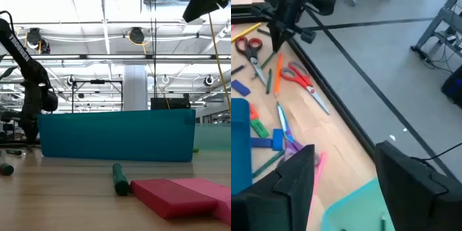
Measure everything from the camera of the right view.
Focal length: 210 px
> What forward advance puts the fingertips level with the blue eraser at pixel 240,88? Tell me briefly.
390 millimetres.
> side-to-side offset of the blue eraser at pixel 240,88 from fingertips
Tell me briefly.
213 millimetres left.
